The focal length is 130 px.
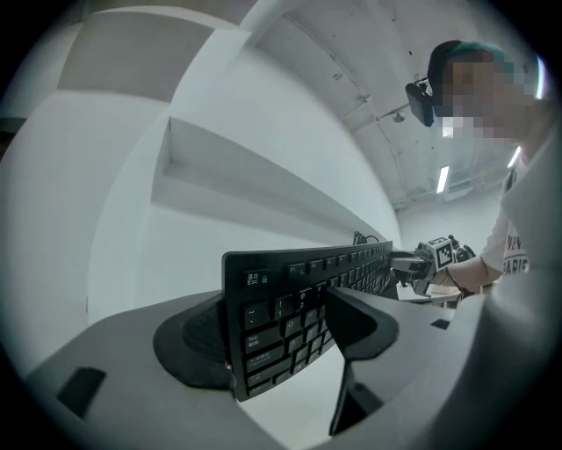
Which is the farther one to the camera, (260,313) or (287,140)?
(287,140)

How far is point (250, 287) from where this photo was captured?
78 mm

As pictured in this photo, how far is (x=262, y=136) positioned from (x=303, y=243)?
0.443 meters

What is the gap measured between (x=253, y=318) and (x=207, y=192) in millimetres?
389

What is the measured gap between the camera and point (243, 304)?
74 mm

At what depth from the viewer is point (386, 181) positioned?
255.8cm

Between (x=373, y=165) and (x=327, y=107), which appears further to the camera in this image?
(x=373, y=165)

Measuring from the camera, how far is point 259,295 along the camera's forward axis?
0.080m

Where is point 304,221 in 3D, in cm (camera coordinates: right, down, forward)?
(10.8, -1.1, 61.8)

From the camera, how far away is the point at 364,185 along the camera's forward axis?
42.27 inches

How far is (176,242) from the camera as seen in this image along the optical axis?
28.4 centimetres

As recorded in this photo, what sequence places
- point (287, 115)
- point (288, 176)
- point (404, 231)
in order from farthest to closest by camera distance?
point (404, 231)
point (287, 115)
point (288, 176)

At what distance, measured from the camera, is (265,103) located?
405mm

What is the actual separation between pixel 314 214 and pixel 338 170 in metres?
0.282

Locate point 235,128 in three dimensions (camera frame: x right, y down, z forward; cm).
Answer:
(-11.7, -24.5, 28.7)

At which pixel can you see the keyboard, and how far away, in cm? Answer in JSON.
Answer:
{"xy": [290, 307], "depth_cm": 9.1}

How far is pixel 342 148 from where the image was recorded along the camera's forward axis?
2.969 ft

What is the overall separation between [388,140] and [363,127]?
1.802ft
